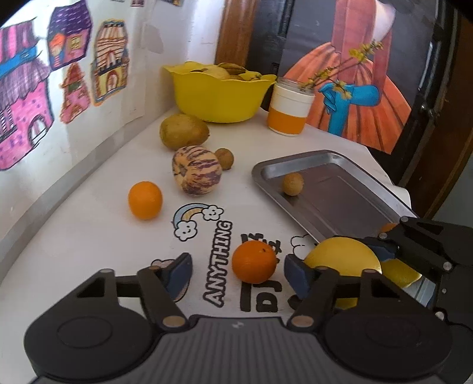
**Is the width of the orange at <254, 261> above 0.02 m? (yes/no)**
yes

